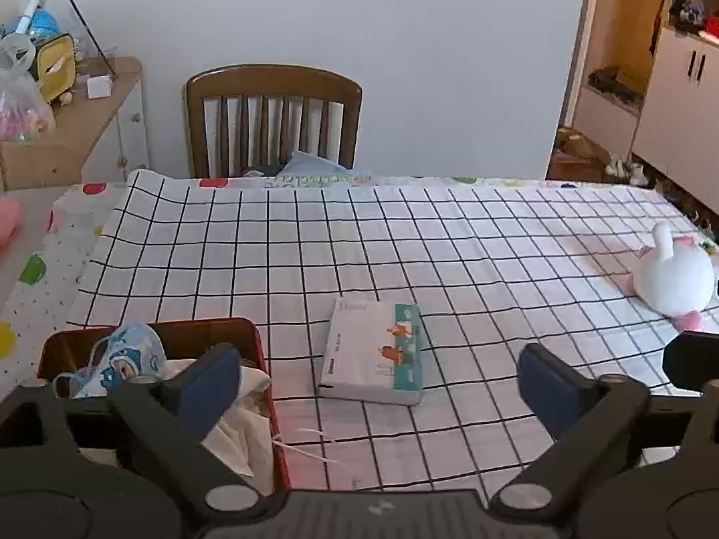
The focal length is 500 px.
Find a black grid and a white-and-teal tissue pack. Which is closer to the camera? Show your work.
Black grid: at (452, 254), depth: about 60.7 cm
White-and-teal tissue pack: at (375, 354), depth: about 42.3 cm
Comparison: 42.3 < 60.7
Closer to the camera: white-and-teal tissue pack
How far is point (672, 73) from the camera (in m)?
2.29
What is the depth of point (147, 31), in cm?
111.2
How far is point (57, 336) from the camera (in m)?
0.34
